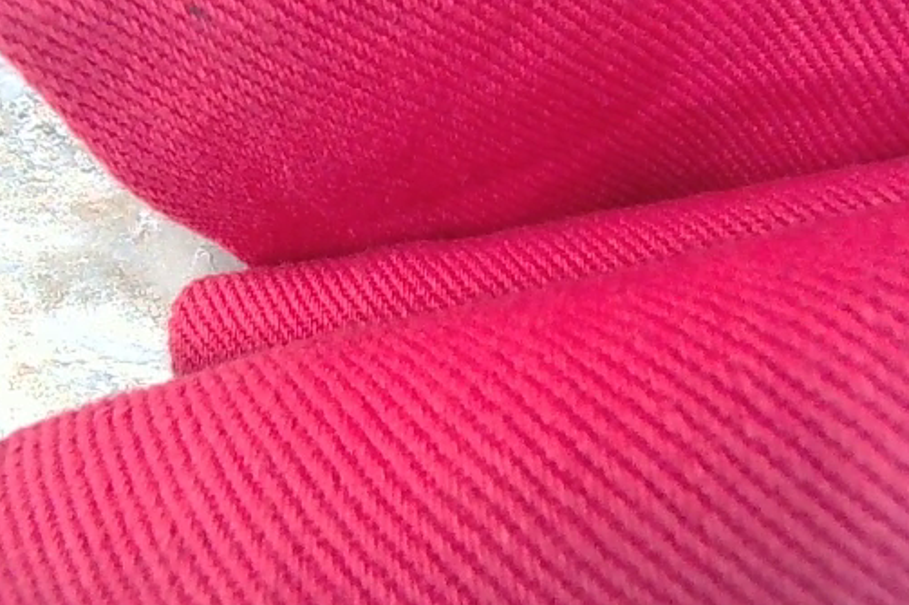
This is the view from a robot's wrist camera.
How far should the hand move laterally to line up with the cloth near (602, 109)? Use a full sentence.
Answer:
Laterally, the cloth lies away from the gripper tips by 1.4 cm to the right.
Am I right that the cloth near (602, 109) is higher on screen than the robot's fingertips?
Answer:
Yes.
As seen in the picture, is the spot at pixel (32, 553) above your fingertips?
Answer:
No.
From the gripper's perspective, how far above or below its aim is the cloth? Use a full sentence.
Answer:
The vertical component of the cloth's offset from the gripper axis, in the wrist image, is 4.8 cm up.
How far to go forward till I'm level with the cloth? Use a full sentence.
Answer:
The cloth lies ahead of the gripper tips, along the gripper axis, by 0.5 cm.
